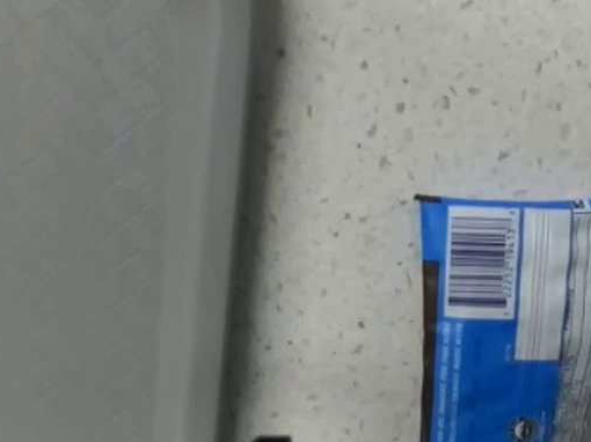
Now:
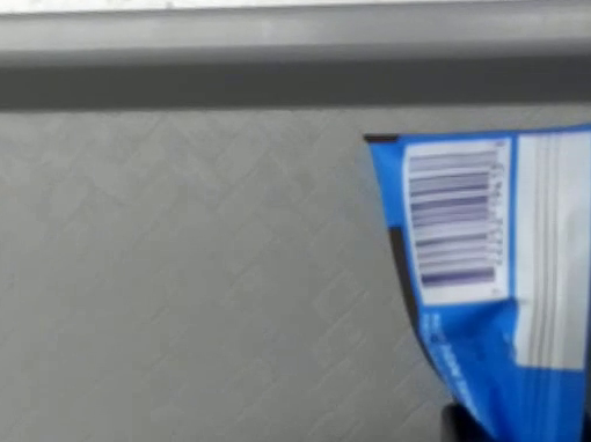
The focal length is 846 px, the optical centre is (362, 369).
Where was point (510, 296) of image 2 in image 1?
moved
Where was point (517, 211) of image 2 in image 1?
moved
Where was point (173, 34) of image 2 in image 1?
out of view
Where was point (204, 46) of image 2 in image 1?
out of view
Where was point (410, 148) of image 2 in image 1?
moved
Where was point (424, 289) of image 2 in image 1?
moved
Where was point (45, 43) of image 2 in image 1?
out of view
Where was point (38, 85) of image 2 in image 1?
out of view
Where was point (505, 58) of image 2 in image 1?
out of view
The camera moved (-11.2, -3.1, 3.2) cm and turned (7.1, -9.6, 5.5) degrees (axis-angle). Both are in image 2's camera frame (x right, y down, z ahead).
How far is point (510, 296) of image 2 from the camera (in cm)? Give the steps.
Match in image 1: it moved, so can't triangulate
Estimated depth ≈ 14.0 cm
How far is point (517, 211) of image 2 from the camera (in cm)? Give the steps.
Match in image 1: it moved, so can't triangulate
Estimated depth ≈ 13.8 cm
